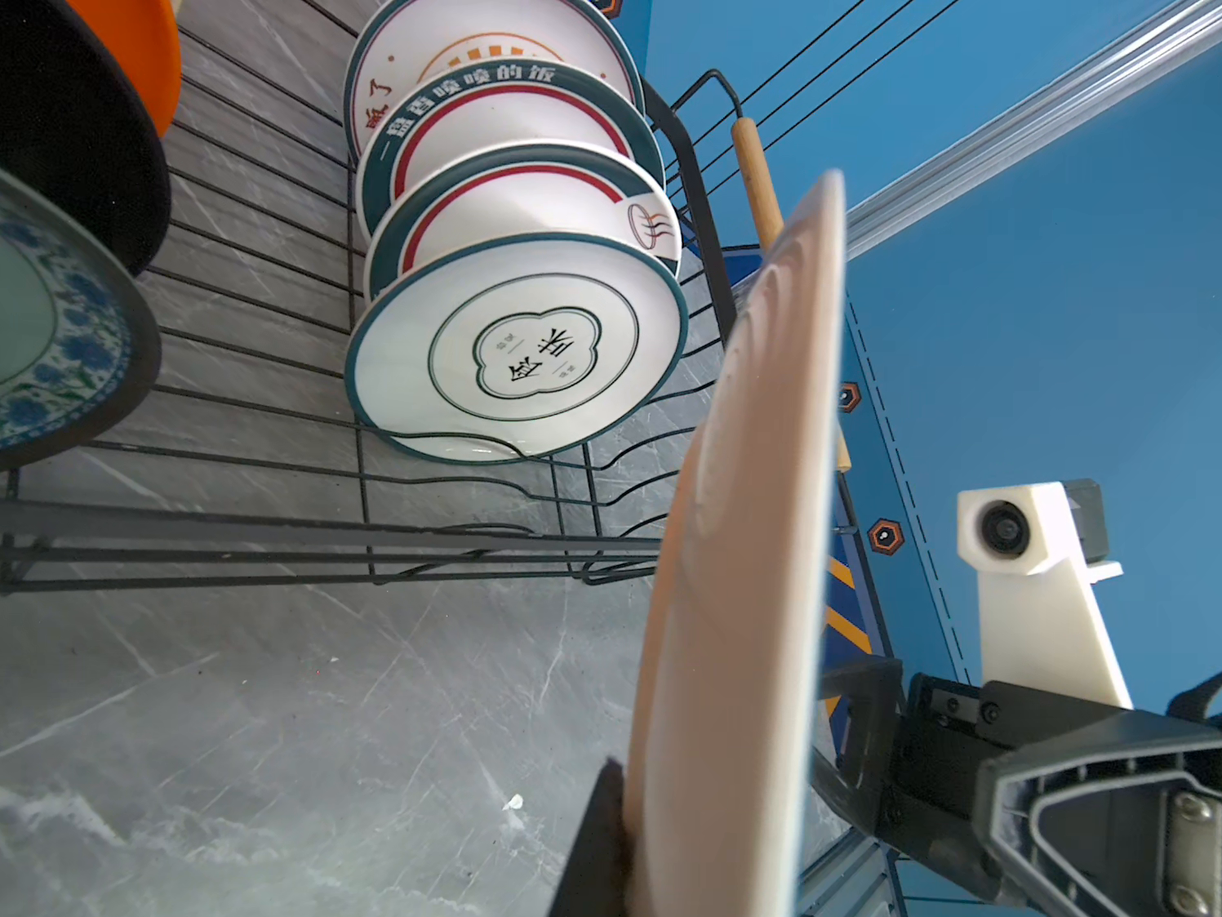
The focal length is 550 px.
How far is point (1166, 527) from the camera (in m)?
0.558
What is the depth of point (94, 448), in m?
0.218
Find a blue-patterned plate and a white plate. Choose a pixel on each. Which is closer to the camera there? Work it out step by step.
Blue-patterned plate: at (24, 328), depth: about 15.2 cm
White plate: at (524, 341), depth: about 29.5 cm
Comparison: 15.2 < 29.5
Closer: blue-patterned plate
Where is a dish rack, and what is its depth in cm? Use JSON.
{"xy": [242, 484], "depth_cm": 25.4}
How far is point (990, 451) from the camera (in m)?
0.669
